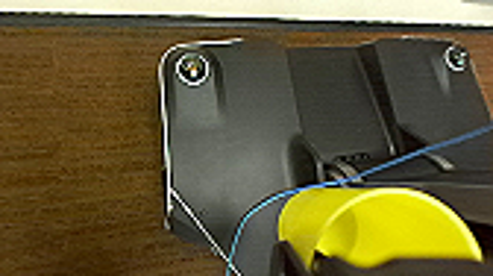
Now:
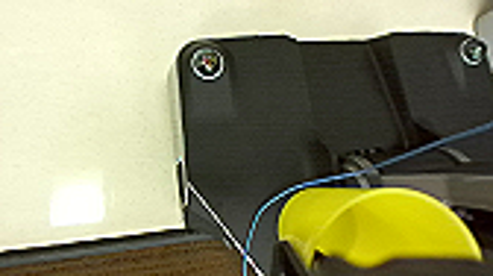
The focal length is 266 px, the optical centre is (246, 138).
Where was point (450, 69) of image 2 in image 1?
[435, 75]
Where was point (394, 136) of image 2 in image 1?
[379, 143]
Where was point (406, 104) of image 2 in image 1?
[391, 110]
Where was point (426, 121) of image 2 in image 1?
[412, 128]
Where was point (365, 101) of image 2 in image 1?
[351, 107]
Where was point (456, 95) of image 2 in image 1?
[441, 102]
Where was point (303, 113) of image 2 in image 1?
[289, 119]
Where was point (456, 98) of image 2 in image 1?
[441, 105]
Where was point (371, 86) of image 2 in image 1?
[357, 92]
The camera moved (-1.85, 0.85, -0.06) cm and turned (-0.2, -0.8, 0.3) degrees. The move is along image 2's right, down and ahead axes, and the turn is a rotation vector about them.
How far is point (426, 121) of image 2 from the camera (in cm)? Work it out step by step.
In image 1: (412, 128)
Lens distortion: small
Corrected for the turn = (412, 128) rotated by (0.2, 0.8, -0.3) degrees = (417, 126)
Parallax in x = 417 - 426 = -9 px, too small to triangulate
Estimated depth ≈ 50.0 cm
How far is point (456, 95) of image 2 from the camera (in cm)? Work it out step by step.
In image 1: (441, 102)
Lens distortion: small
Corrected for the turn = (441, 102) rotated by (0.2, 0.8, -0.3) degrees = (447, 100)
Parallax in x = 447 - 456 = -9 px, too small to triangulate
Estimated depth ≈ 52.5 cm
